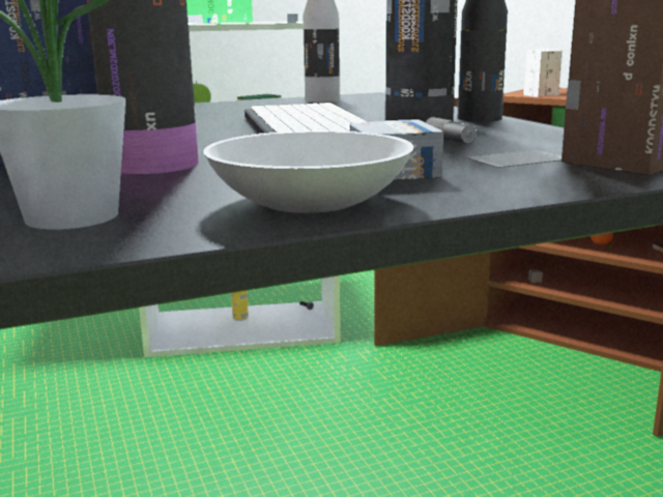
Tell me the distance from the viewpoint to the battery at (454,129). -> About 787 mm.
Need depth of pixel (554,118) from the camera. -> 2113 mm from the camera.
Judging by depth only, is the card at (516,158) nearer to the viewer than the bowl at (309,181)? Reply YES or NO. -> NO
